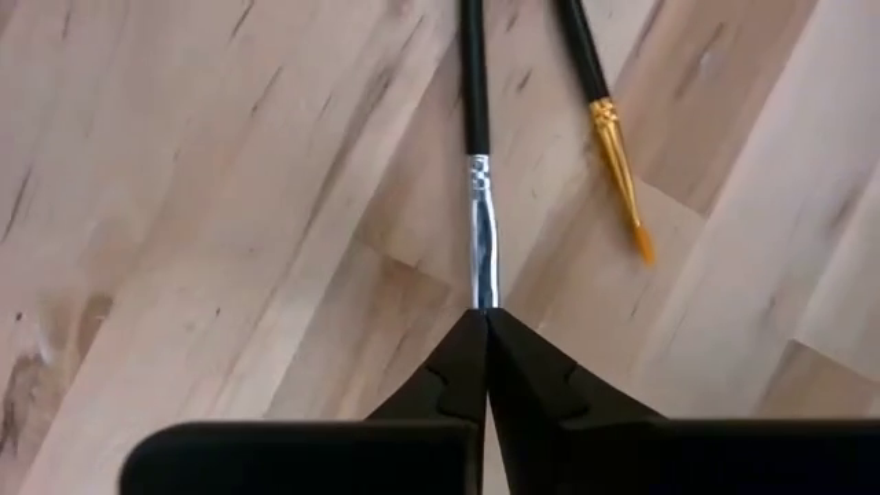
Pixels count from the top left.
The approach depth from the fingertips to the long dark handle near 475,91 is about 23 millimetres.
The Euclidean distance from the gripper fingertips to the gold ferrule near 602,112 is 63 millimetres.
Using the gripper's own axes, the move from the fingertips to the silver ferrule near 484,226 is 1 millimetre to the left, 20 millimetres up and 15 millimetres forward.
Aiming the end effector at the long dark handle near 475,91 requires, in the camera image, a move up.
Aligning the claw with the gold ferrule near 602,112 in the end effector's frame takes 30 millimetres right and 48 millimetres up.
